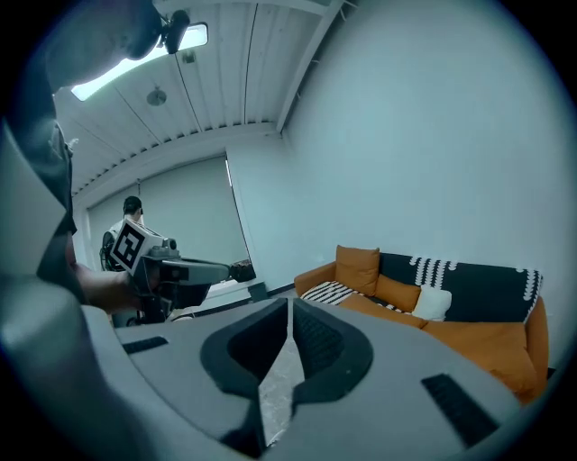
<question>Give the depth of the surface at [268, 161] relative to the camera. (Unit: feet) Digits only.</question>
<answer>7</answer>
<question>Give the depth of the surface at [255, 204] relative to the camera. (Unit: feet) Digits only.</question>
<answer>6</answer>
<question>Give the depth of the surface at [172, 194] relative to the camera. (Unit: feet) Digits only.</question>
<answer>6</answer>
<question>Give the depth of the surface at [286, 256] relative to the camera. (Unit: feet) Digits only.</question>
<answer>7</answer>
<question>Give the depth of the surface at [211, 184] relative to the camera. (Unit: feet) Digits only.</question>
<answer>7</answer>
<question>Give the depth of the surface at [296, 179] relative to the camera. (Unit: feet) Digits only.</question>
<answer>7</answer>
